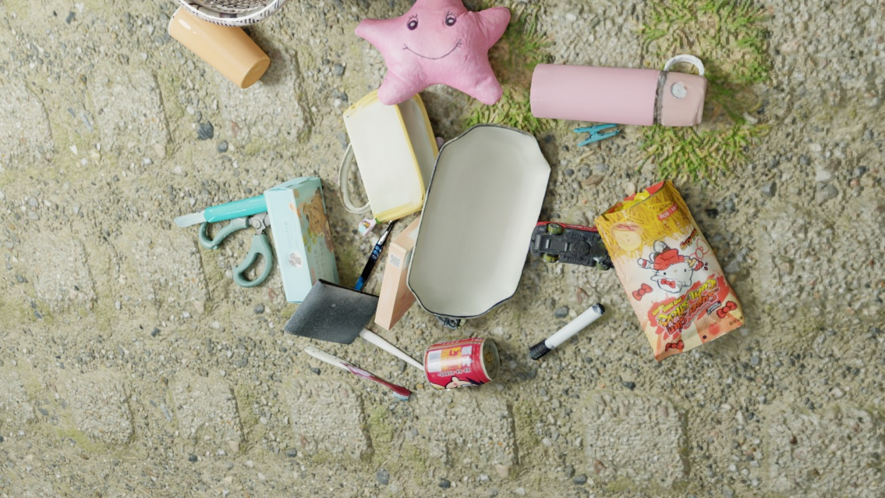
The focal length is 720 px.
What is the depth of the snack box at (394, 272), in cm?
97.4
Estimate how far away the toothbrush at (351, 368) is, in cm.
112.3
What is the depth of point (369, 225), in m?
0.99
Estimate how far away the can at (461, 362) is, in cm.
102.3
